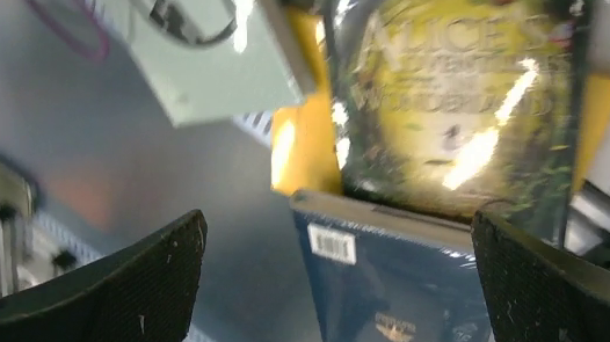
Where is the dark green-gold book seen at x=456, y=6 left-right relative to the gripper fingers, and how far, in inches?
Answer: Right by 2.5 in
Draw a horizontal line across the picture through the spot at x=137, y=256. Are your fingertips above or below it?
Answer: Above
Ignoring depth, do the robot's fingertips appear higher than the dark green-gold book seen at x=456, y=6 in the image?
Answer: No
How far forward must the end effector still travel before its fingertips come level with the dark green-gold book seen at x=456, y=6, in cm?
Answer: 13.9 cm
